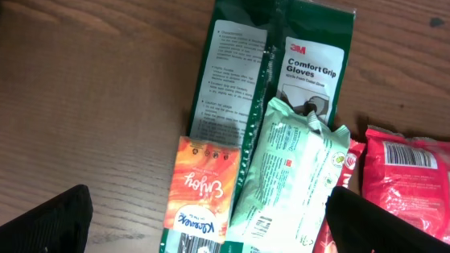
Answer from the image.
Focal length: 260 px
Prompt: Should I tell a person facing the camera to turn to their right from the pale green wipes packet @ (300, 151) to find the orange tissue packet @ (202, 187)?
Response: yes

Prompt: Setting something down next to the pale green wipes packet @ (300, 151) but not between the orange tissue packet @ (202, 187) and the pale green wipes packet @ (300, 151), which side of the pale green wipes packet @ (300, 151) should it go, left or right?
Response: right

